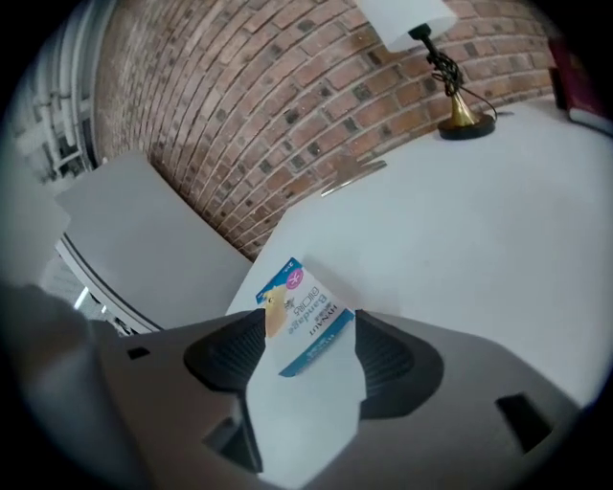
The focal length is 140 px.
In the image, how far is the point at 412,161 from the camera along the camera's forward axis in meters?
0.236

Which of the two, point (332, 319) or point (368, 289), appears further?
point (368, 289)

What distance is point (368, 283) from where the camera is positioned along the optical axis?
14.9 centimetres

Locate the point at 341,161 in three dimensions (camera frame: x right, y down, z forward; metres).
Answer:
(0.096, -0.230, 0.389)

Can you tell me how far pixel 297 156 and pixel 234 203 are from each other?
36.0 centimetres

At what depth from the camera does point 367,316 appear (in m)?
0.077

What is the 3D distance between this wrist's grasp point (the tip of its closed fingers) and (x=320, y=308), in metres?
0.032

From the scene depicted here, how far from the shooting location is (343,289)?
0.164 m

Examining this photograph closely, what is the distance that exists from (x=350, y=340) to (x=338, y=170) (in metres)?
0.426

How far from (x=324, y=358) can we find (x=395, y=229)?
17.2cm

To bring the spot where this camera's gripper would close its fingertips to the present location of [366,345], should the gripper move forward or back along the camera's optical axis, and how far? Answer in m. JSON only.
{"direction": "back", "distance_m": 0.036}

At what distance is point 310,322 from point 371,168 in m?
0.341

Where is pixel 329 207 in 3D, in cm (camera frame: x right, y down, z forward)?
(4.9, -7.5, 32.8)

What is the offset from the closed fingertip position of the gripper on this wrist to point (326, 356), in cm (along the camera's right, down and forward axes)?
(2.4, 6.3, 1.2)

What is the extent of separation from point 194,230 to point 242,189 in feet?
1.003

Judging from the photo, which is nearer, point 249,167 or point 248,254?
point 249,167

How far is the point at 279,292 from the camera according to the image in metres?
0.184

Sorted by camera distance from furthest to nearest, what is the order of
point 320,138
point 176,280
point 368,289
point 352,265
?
point 176,280, point 320,138, point 352,265, point 368,289

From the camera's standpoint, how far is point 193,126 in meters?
0.362

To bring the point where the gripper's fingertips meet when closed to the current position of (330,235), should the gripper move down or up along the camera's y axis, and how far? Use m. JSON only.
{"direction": "up", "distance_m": 0.059}

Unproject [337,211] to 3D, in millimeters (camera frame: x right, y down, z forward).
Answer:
(60, -57, 293)

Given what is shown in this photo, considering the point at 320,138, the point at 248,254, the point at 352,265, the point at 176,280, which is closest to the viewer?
the point at 352,265

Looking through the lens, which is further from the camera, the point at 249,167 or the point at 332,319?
the point at 249,167

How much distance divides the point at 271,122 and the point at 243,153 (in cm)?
14.5

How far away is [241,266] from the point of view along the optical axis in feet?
2.303

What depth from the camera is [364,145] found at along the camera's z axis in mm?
343

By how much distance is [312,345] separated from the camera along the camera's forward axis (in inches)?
4.26
